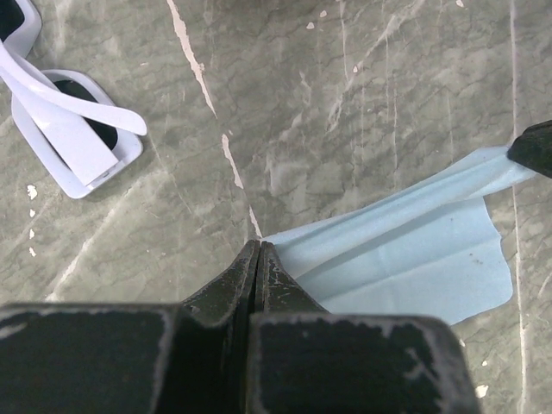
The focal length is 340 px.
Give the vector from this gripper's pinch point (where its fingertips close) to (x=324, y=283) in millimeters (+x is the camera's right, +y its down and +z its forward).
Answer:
(25, 21, 32)

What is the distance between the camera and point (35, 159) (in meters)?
0.172

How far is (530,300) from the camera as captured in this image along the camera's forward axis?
19.3 centimetres

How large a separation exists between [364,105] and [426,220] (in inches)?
2.88

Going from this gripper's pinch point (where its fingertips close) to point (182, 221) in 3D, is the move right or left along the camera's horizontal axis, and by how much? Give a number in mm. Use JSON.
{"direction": "left", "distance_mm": 50}

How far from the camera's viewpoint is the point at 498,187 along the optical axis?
0.164 meters

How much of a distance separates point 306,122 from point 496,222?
0.408 feet

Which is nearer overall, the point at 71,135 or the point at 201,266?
the point at 71,135

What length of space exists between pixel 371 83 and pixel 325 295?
12.2 centimetres

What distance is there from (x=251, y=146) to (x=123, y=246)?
0.278ft

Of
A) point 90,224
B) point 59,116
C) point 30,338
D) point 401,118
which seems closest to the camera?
point 30,338

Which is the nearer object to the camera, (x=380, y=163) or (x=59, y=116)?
(x=59, y=116)

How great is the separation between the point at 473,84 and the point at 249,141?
0.138m

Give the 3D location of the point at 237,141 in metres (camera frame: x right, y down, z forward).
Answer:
(-0.020, -0.036, 0.183)

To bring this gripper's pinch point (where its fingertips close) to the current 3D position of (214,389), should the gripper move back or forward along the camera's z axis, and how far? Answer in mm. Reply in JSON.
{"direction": "back", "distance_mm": 93}

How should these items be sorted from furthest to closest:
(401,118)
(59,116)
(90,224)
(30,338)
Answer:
1. (401,118)
2. (90,224)
3. (59,116)
4. (30,338)

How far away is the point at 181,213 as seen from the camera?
0.582 ft

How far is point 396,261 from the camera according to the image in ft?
0.609

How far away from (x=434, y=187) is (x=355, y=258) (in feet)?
0.177

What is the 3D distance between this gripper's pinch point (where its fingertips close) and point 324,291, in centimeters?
4.8

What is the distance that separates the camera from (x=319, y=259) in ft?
0.516

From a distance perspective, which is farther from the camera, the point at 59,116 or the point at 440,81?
the point at 440,81

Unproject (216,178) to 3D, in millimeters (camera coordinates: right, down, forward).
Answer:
(-31, -16, 180)

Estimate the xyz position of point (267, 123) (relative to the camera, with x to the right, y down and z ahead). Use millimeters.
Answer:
(-4, -47, 185)

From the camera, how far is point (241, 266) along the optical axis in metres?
0.110

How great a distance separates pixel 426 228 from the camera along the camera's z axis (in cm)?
18.7

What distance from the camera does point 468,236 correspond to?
0.626ft
